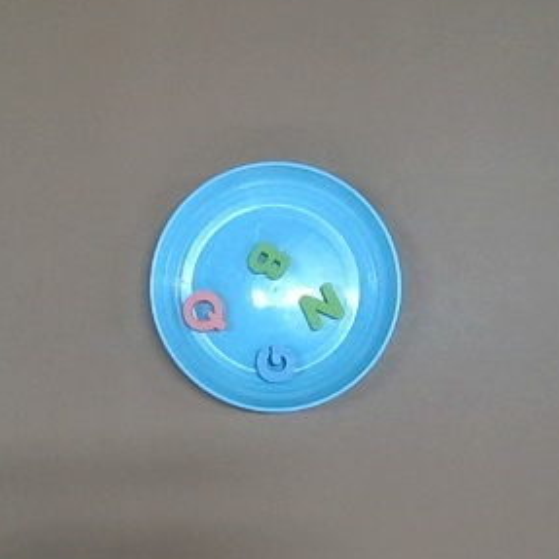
Is the breadth of the blue plate seen at column 273, row 267 smaller than 0.3 m?
Yep
